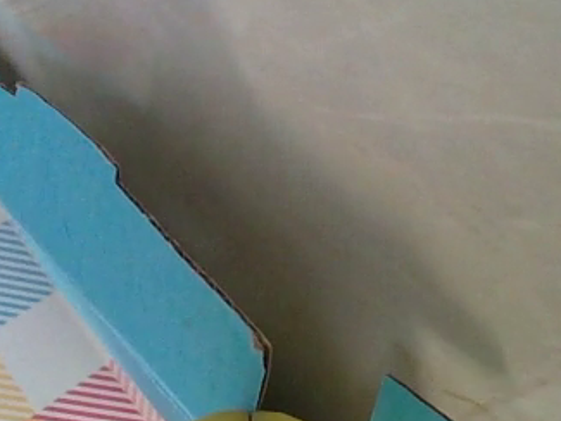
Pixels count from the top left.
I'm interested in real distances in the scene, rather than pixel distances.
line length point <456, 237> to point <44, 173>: 4.7 inches.
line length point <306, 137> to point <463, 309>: 1.2 inches.
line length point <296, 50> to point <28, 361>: 24.3 inches.
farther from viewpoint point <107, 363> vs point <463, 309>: Point <107, 363>.
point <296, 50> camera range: 3.4 inches.
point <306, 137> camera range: 3.8 inches.
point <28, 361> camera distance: 24.8 inches.
